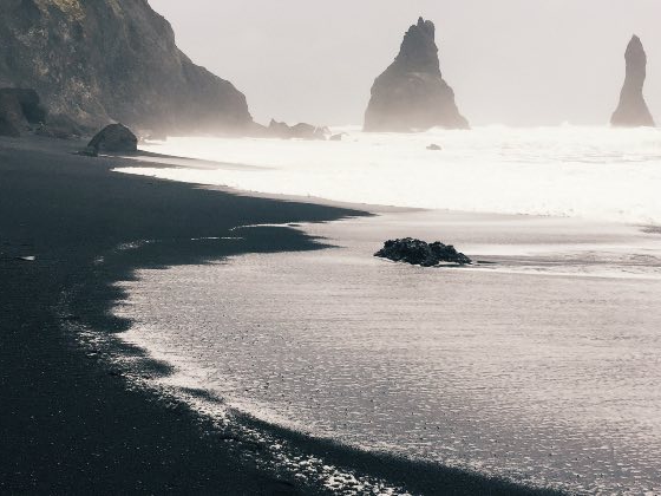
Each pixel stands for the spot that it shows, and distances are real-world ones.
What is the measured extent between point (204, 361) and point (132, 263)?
4680mm

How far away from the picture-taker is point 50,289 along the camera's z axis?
798 centimetres

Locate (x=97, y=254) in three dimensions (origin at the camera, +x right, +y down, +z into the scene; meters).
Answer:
(-3.39, 0.09, 10.46)

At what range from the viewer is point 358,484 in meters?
3.65

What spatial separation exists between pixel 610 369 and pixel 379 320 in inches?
94.6

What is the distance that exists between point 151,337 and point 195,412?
195 centimetres

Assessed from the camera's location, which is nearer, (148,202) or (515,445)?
(515,445)

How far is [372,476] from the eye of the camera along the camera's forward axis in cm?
375

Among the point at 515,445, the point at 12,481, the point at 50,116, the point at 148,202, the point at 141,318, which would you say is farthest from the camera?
the point at 50,116

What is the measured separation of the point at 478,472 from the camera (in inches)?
151

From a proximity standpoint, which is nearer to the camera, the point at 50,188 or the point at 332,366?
the point at 332,366

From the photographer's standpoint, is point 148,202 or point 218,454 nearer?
point 218,454

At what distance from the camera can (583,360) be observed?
599 cm

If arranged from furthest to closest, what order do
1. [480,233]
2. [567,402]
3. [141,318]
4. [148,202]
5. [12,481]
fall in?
1. [148,202]
2. [480,233]
3. [141,318]
4. [567,402]
5. [12,481]

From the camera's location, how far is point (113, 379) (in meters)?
5.15

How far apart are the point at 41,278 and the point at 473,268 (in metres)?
5.93

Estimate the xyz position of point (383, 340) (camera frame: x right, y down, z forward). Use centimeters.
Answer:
(49, 86, 657)

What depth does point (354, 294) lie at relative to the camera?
861 centimetres

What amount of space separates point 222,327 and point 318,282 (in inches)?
103

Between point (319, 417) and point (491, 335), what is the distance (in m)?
2.75

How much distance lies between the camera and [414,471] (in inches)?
150

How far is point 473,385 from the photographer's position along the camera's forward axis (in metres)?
5.30

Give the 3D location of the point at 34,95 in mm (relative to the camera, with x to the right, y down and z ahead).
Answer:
(-21305, -11023, 51951)
